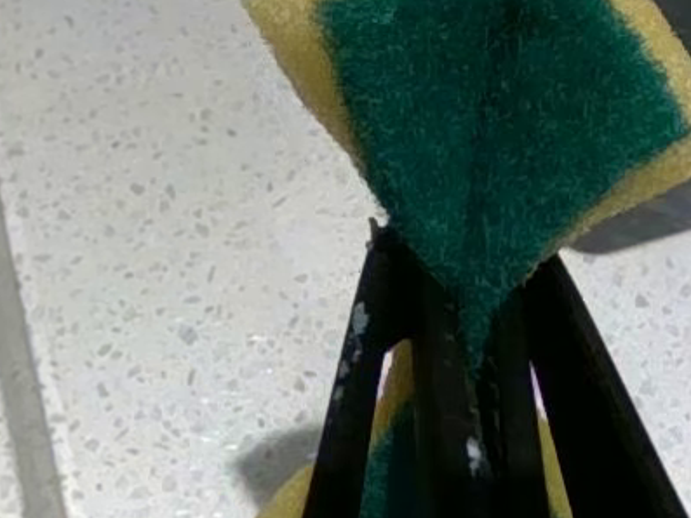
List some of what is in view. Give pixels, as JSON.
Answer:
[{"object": "yellow-and-green sponge", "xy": [491, 63]}]

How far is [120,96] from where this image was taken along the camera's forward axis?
32.8cm

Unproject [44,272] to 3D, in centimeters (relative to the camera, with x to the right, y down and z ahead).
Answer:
(-8.0, 0.3, 30.1)

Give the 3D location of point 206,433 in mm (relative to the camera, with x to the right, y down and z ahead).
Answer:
(-35, 43, 280)

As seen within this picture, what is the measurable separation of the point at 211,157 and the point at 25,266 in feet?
0.193

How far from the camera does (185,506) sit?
272 mm

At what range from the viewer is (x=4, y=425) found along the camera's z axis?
25.9cm

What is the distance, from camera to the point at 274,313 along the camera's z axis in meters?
0.296

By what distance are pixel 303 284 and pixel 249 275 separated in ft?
0.048

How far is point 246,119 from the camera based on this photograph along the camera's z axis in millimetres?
325

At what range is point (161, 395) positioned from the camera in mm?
285

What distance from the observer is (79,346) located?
29.1cm

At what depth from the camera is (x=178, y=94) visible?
32.8 cm

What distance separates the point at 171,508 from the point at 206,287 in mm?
60
